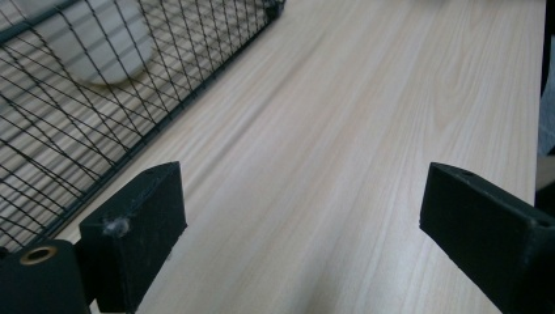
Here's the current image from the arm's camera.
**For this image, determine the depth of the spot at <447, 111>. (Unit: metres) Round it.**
approx. 0.23m

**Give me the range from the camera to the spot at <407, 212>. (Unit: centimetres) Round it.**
approx. 18cm

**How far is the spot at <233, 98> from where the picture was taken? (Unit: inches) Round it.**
approx. 9in

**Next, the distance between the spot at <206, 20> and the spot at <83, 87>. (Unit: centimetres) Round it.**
approx. 13cm

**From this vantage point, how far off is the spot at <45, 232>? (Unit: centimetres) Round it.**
approx. 16cm

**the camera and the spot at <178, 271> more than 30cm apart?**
no

